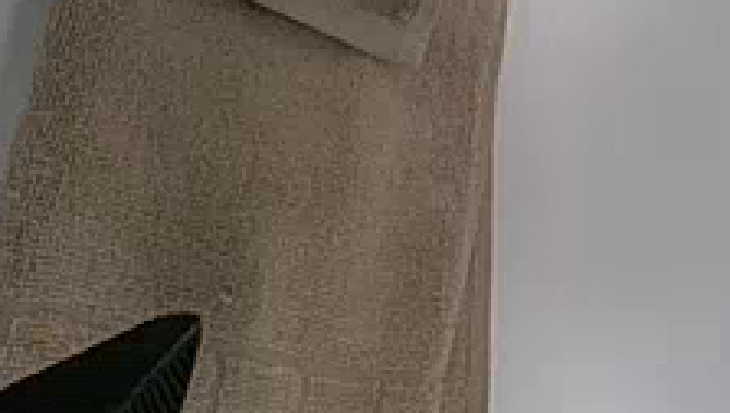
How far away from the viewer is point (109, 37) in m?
0.238

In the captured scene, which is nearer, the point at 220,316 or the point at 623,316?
the point at 220,316

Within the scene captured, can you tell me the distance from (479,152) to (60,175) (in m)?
0.145

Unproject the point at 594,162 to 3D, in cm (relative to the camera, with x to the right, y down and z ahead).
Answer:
(10.7, -2.0, 32.2)

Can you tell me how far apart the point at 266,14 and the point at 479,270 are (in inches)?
4.91

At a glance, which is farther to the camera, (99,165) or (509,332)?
(509,332)

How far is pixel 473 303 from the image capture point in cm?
27.7

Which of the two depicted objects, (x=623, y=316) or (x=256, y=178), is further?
(x=623, y=316)

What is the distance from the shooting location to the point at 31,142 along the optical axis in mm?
230

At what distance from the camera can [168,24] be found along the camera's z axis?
0.244 m

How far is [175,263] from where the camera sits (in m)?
0.241

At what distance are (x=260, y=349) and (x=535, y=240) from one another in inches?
4.99

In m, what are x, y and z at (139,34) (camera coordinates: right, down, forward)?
(-0.072, -0.056, 0.241)

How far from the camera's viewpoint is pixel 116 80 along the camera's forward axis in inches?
9.36

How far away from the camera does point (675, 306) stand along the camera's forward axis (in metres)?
0.327

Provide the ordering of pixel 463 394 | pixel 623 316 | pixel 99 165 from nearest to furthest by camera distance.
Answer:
pixel 99 165
pixel 463 394
pixel 623 316

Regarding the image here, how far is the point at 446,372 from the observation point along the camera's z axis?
271 mm

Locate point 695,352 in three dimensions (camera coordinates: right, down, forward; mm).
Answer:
(158, 71, 327)

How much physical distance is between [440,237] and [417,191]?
0.019 m

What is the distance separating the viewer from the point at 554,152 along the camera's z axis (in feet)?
1.033

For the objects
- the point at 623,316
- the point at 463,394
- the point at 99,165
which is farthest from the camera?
the point at 623,316

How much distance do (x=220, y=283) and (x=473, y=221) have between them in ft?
0.310

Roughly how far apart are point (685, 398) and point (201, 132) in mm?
245
